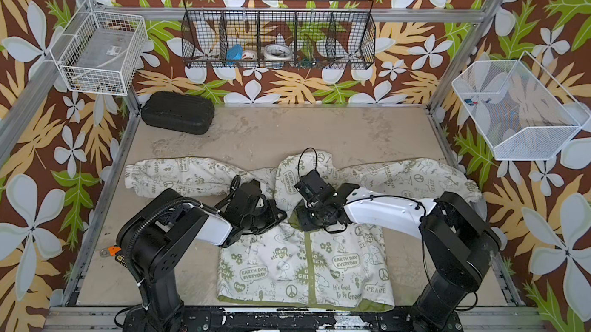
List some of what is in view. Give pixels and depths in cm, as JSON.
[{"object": "white wire basket", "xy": [102, 52], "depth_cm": 88.0}, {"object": "white mesh basket", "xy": [522, 113], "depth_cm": 82.8}, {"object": "white tape roll", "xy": [271, 52], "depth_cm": 100.1}, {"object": "black wire basket", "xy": [341, 34], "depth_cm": 99.4}, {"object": "black zippered case", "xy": [186, 113], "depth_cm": 114.0}, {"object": "blue object in basket", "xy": [234, 53], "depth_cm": 94.7}]
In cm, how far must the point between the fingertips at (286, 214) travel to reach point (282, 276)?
17.7
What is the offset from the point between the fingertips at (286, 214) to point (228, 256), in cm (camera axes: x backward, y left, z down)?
7.8, 16.5, 9.8
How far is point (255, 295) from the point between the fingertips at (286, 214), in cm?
23.9
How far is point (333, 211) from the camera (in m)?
0.664
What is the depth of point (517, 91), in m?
0.841
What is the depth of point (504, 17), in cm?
90.4
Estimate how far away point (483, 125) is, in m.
0.959
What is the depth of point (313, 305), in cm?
78.4
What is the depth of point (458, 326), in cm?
75.4
